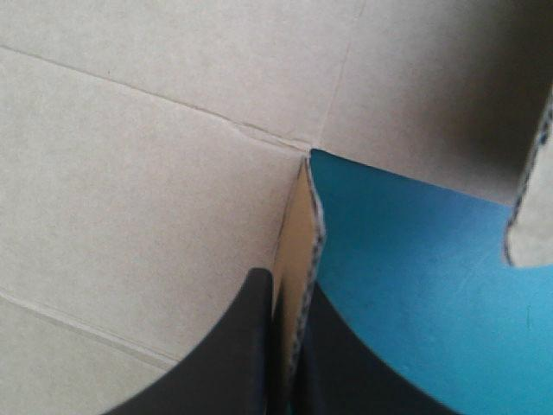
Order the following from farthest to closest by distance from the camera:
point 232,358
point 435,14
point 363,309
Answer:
point 363,309 > point 435,14 > point 232,358

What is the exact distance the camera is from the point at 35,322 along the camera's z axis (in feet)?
0.622

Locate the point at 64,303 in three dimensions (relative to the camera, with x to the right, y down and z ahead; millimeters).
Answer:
(-90, 49, 184)

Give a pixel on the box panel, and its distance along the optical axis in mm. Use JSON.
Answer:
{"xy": [130, 173], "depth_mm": 165}

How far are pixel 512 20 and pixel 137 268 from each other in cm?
15.8

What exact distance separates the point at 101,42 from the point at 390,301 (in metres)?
0.141

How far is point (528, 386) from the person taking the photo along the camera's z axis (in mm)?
154

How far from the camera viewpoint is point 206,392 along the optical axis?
0.064 m

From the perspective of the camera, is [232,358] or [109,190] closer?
[232,358]

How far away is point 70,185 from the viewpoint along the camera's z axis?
0.171 meters

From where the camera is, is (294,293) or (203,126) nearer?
(294,293)

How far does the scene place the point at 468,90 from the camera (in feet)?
0.449

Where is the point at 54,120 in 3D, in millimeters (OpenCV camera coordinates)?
(-85, -26, 167)

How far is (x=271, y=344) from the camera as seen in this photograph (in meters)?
0.097

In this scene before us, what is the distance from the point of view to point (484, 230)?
14.5 cm

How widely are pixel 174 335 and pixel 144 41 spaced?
0.378 feet

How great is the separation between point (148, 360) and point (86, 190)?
0.249 feet

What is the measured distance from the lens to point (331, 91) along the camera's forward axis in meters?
0.144
